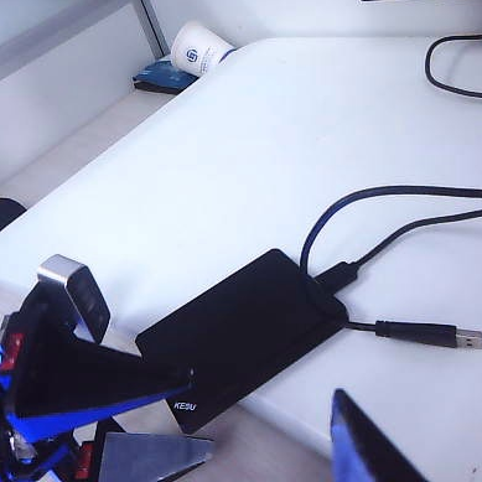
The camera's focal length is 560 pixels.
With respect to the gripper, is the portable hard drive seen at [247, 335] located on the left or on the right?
right
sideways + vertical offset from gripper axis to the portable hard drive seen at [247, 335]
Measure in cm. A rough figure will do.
right 3, down 18
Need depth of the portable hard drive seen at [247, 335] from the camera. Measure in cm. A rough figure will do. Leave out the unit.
34
